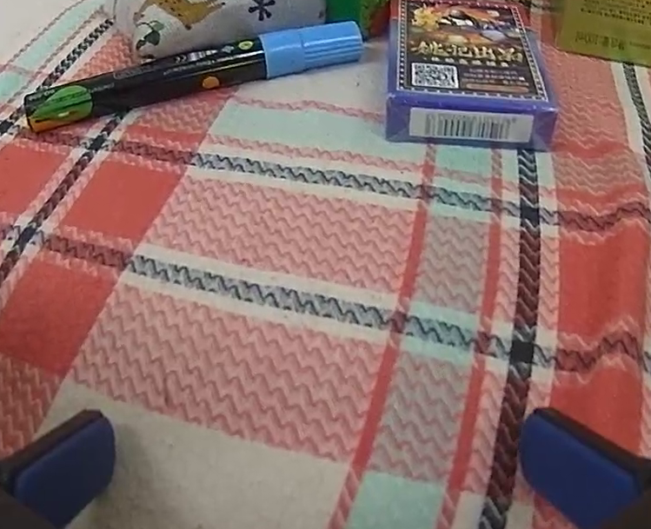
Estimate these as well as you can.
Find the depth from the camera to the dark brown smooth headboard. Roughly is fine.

This image doesn't seem to have a dark brown smooth headboard in it.

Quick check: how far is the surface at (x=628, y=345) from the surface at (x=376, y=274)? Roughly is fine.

70 mm

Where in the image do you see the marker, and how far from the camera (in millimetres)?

(x=196, y=74), 232 mm

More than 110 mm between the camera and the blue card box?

yes

